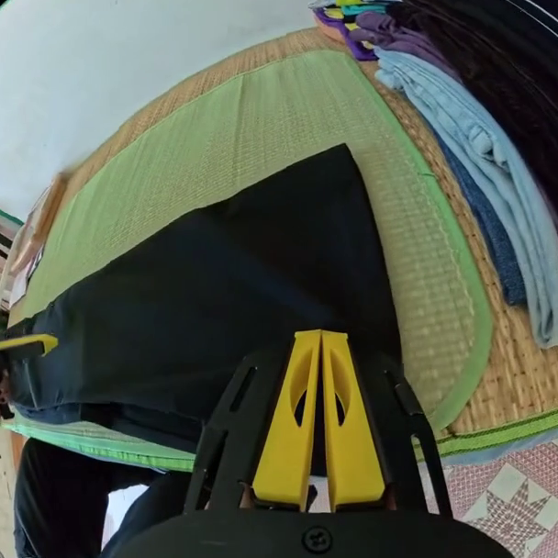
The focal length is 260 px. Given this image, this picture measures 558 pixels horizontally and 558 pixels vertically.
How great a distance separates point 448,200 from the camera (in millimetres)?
211

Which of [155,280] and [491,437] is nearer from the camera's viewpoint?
[491,437]

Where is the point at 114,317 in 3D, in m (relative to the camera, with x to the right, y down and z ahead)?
(-0.222, 0.038, 0.308)

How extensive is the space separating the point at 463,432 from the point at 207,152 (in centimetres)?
49.3

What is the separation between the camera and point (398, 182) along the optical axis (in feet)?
0.78

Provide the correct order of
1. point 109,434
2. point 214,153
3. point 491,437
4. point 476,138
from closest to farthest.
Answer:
point 491,437, point 476,138, point 109,434, point 214,153

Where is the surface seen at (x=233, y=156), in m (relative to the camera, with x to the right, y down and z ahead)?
(-0.070, -0.183, 0.369)

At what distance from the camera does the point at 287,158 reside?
1.036ft

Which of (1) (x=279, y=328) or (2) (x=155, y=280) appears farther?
(2) (x=155, y=280)

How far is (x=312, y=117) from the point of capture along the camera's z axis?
13.42 inches

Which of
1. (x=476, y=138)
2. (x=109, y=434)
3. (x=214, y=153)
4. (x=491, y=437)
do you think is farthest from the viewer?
(x=214, y=153)

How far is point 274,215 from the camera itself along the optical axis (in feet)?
0.89

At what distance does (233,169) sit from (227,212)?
93mm

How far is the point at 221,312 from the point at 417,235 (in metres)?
0.19

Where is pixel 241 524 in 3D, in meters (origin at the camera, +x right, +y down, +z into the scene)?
(-0.010, 0.050, 0.037)

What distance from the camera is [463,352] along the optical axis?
0.15 m

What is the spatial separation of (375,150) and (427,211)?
0.347ft

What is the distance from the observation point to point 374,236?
0.22 meters

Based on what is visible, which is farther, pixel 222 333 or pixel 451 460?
pixel 222 333

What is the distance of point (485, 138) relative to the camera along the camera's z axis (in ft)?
0.50

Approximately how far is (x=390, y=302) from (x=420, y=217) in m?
0.09

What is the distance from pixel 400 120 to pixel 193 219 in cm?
28.6

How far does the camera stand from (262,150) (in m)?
0.35
